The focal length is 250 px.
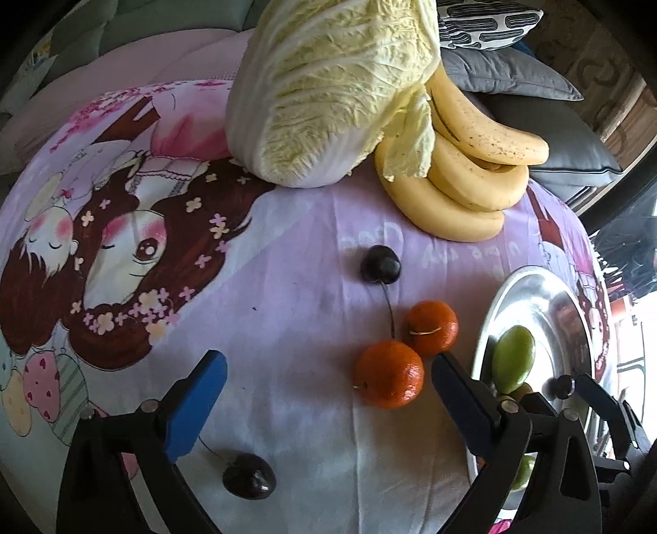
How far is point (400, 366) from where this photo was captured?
0.125m

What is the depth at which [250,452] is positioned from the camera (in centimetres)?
11.8

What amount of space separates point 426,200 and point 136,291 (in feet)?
0.736

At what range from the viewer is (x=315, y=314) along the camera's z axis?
0.157 meters

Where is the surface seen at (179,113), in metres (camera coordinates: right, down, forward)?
(-0.173, -0.197, 0.207)

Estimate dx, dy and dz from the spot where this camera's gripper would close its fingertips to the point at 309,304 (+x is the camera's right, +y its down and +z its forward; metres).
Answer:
(-0.011, -0.021, 0.028)

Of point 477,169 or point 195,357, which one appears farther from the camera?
point 477,169

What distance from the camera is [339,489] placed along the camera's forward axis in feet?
0.384

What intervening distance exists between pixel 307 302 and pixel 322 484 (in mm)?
119

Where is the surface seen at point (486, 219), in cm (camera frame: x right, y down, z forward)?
(14.9, -5.9, 19.7)

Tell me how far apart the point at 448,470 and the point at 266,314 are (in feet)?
0.567

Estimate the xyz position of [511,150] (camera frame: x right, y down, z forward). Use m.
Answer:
(0.155, -0.111, 0.147)

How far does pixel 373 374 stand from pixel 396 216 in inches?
5.06

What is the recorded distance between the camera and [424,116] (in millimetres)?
102

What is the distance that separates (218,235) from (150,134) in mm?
170

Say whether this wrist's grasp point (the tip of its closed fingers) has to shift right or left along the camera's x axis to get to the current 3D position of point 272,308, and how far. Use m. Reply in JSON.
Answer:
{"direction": "left", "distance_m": 0.033}

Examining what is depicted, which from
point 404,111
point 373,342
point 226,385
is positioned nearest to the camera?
point 404,111

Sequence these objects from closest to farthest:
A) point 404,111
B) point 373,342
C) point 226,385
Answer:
point 404,111 → point 226,385 → point 373,342

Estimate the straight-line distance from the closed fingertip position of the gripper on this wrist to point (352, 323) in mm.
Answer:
34

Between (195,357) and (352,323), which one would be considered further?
(352,323)

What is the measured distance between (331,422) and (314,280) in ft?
0.297

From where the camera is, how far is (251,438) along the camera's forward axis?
122 mm

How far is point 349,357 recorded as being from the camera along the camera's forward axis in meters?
0.151

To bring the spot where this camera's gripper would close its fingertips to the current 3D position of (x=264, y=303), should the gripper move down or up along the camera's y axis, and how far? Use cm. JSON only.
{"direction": "up", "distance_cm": 2.2}

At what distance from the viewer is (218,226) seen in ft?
0.546

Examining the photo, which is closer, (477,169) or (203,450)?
(203,450)

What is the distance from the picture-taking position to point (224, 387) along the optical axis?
0.427 ft
